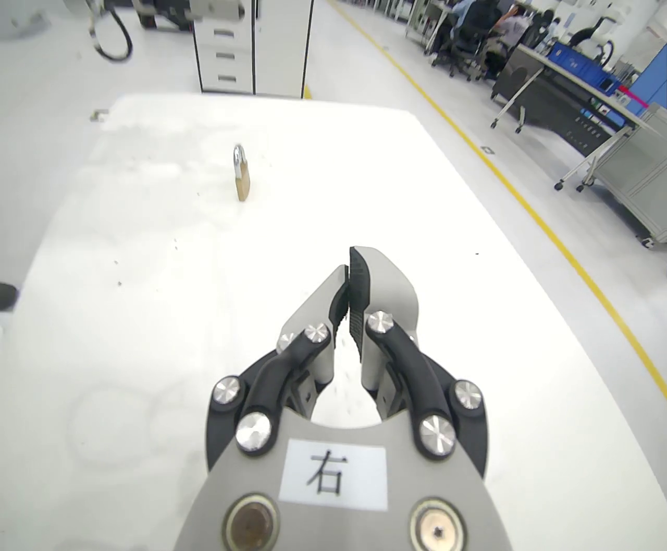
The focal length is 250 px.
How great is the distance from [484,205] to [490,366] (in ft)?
6.036

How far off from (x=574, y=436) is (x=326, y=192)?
39.5 centimetres

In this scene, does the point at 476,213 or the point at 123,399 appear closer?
the point at 123,399

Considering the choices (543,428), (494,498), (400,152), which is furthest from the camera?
(400,152)

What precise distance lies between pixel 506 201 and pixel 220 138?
2.075m

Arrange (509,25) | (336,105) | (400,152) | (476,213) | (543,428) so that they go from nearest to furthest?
1. (543,428)
2. (476,213)
3. (400,152)
4. (336,105)
5. (509,25)

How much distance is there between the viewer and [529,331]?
0.935ft

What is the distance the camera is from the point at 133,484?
0.154 meters

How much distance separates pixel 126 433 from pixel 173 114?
19.88 inches

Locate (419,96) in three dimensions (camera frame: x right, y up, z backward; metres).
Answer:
(0.962, 1.993, -2.896)

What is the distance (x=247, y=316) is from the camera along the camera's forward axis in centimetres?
23.9

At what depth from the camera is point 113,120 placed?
0.400 m

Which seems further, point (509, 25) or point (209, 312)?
point (509, 25)

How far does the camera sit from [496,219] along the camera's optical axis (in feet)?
5.538

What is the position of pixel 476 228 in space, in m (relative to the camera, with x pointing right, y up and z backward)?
(0.212, 0.054, -0.380)

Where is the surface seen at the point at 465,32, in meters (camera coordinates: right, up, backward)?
(1.882, 3.457, -3.469)

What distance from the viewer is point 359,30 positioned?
4.260 metres

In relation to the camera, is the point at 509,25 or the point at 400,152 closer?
the point at 400,152

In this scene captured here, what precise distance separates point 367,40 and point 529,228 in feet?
13.969

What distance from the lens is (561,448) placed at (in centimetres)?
21.1

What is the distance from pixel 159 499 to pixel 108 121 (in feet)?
1.826

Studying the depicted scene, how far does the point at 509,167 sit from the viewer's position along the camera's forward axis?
2.207 m

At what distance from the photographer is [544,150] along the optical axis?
2573mm
